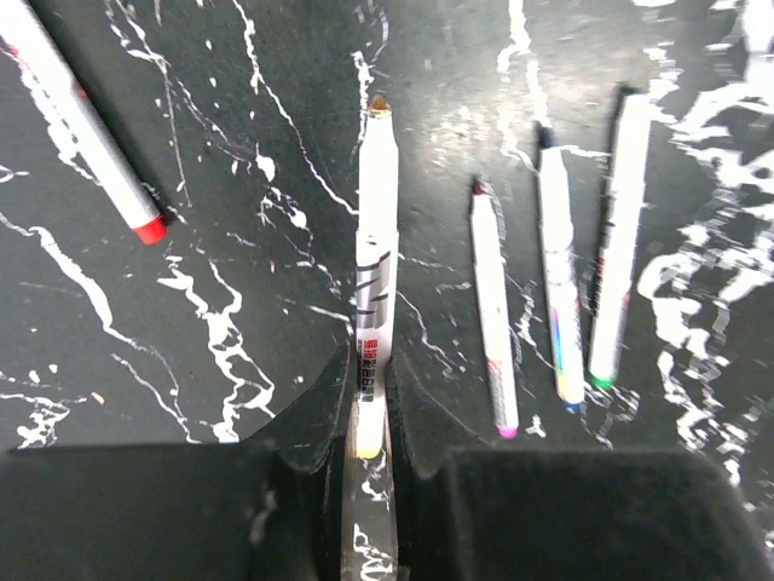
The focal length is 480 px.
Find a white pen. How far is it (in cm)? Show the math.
Pixel: (633, 136)
Edge pixels: (604, 237), (635, 241)
Size in pixels = sqrt((635 - 604)^2 + (241 - 237)^2) = 31 px
Actual size ≈ 1.1 cm
Distance = focal length * actual size / size in pixels = 480 * 1.1 / 31 = 17.0 cm
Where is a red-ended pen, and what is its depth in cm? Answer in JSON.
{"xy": [22, 30], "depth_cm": 13.1}
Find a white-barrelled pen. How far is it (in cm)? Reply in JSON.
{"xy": [377, 217], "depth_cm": 11.0}
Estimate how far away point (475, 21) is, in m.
0.141
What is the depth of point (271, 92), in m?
0.151
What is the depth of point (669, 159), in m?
0.166
